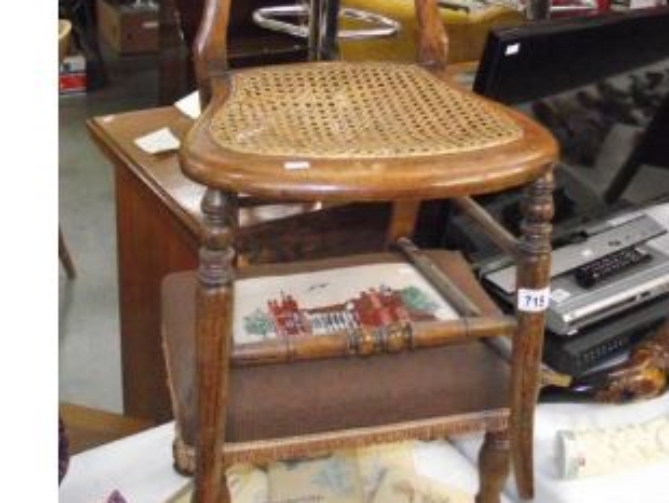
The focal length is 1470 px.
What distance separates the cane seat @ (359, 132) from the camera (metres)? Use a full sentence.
The cane seat @ (359, 132) is at a depth of 1.69 metres.
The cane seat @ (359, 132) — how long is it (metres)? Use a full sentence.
The estimate for the length of the cane seat @ (359, 132) is 0.41 metres.
